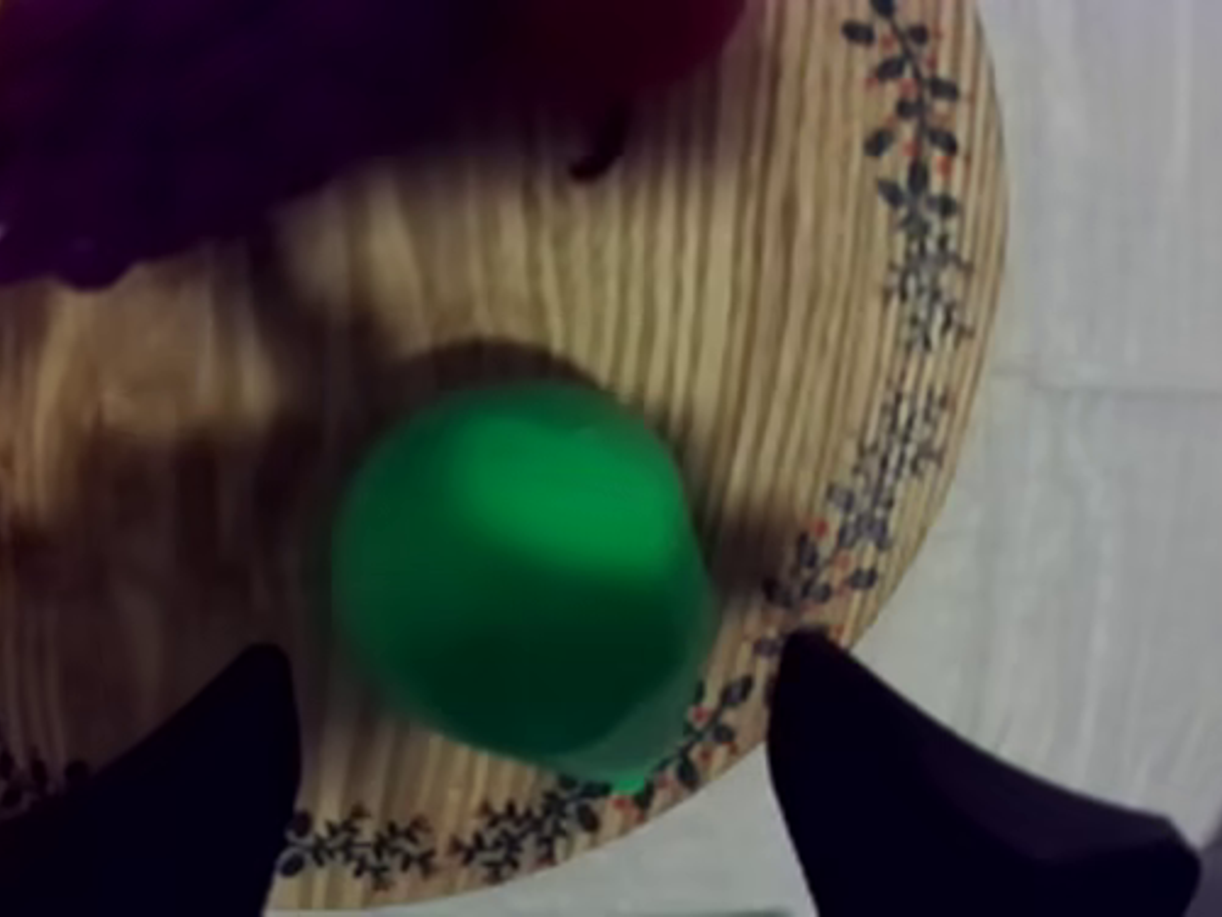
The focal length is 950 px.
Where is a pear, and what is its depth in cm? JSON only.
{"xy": [518, 567], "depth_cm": 14.3}
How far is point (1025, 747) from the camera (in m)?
0.25
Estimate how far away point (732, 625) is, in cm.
20.8
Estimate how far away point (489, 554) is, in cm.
14.3
